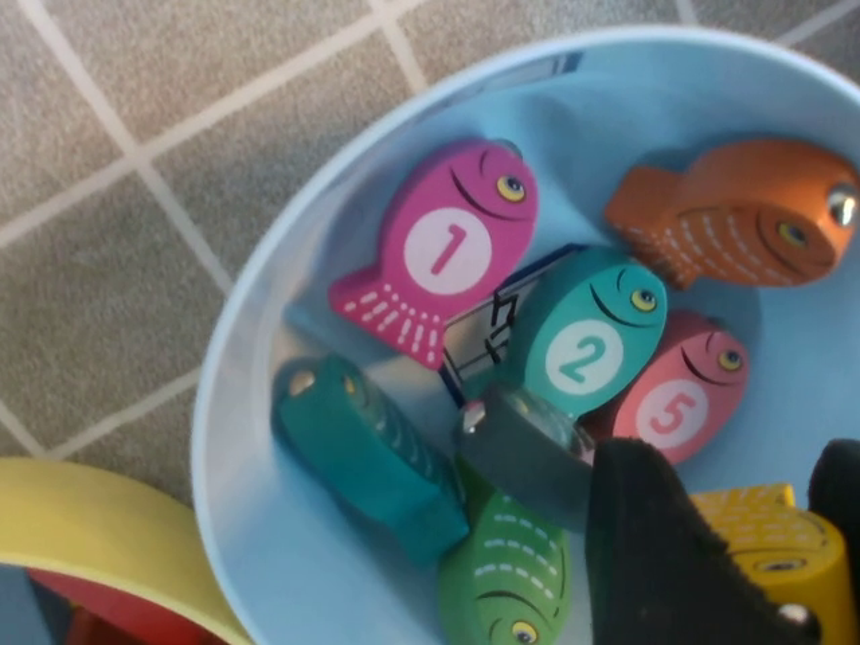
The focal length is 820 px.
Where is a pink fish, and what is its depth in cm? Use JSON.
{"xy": [458, 225], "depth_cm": 13.6}
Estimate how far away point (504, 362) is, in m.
0.156
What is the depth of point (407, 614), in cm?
15.0
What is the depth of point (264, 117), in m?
0.139
